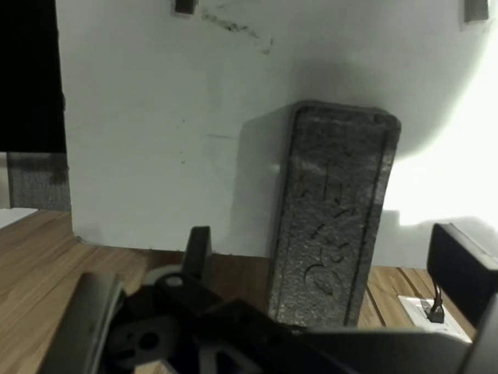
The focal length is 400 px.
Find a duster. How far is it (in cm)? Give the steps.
Location: (335, 214)
Opposite edges: (278, 207), (378, 224)
Size in pixels = √((378 − 278)² + (224 − 207)²) = 101 px
Real size ≈ 5.3 cm
Distance from the camera = focal length × real size ÷ size in pixels = 400 × 5.3 ÷ 101 = 21.0 cm
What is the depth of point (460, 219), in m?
0.225
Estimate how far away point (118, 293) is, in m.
0.106
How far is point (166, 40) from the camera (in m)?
0.223
